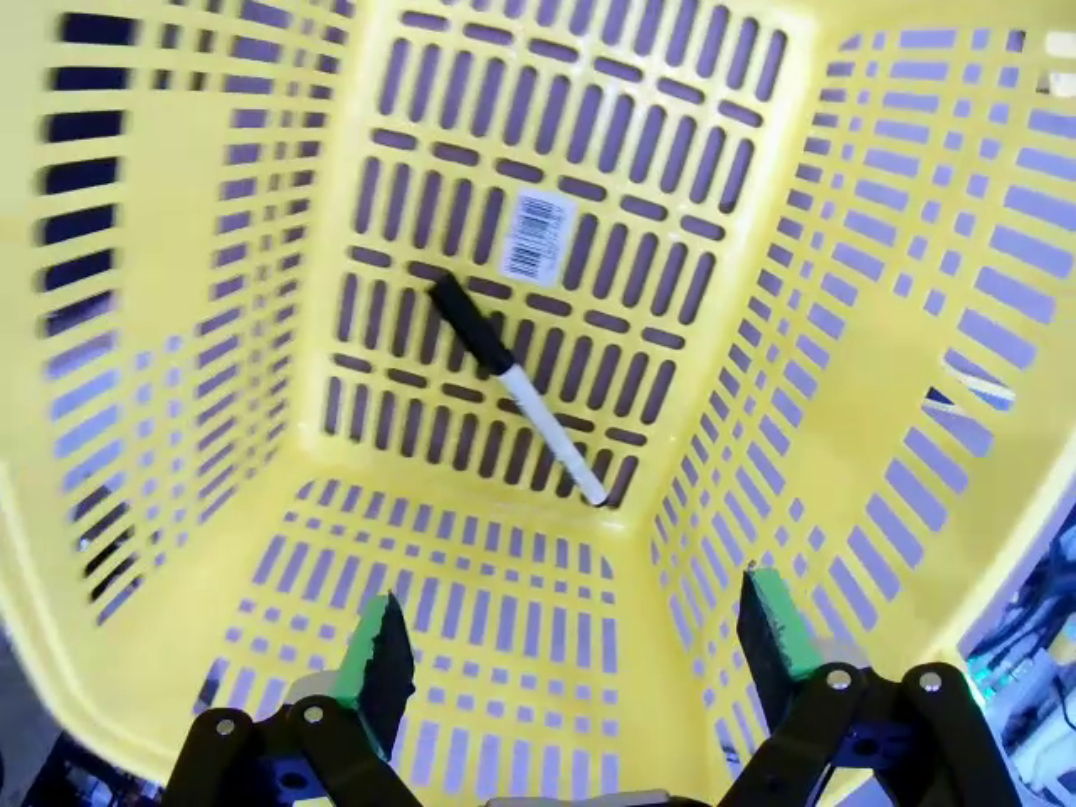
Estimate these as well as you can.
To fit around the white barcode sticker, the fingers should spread 0.025 metres.
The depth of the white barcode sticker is 0.254 metres.
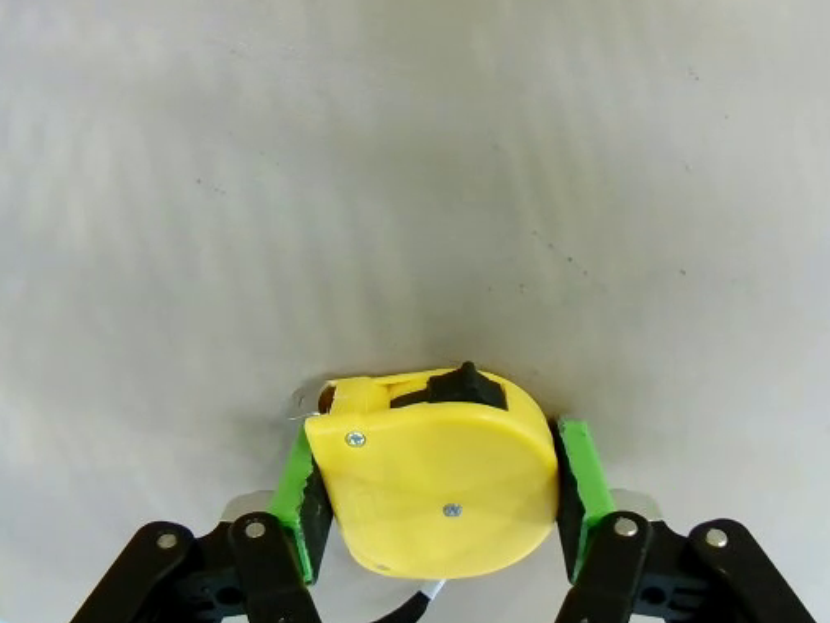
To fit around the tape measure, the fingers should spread 0.050 metres.
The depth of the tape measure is 0.123 metres.
